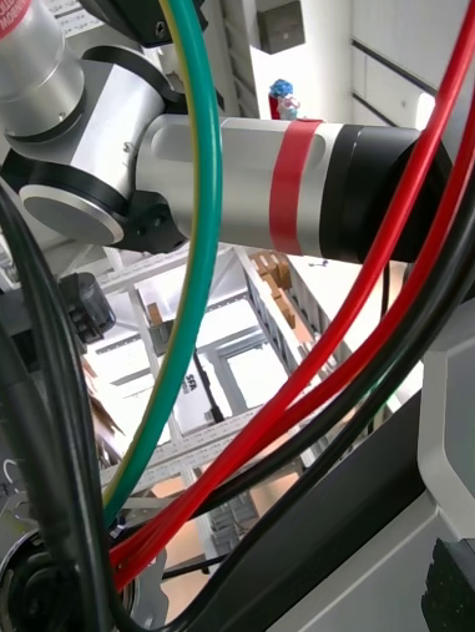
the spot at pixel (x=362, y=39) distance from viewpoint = 2850 millimetres.
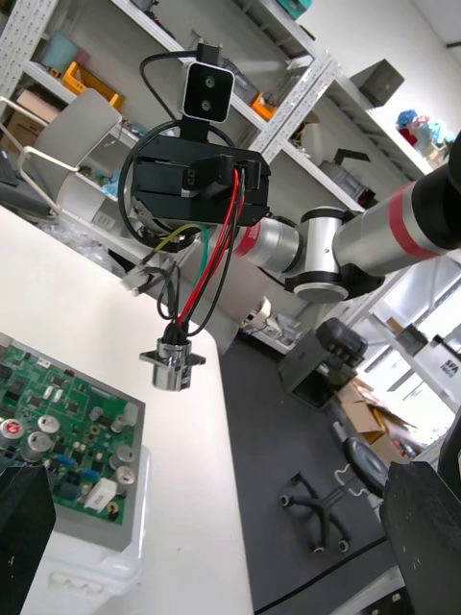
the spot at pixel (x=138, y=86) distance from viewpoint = 2460 millimetres.
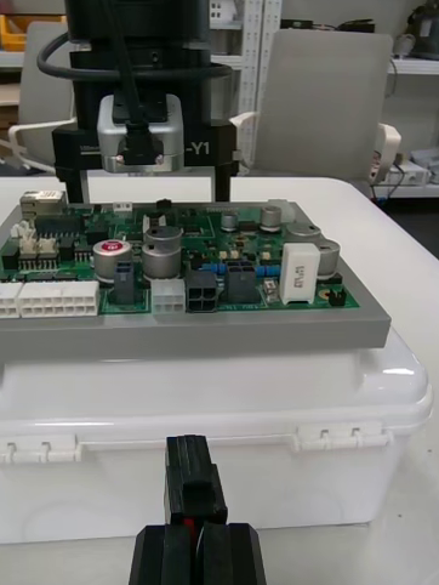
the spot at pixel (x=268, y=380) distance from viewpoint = 211 millimetres.
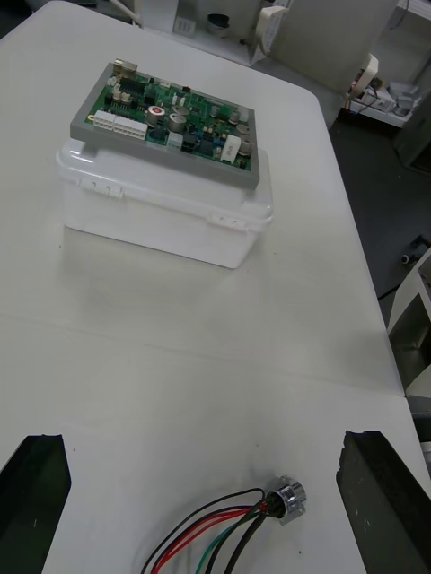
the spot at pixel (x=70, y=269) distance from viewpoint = 415 millimetres.
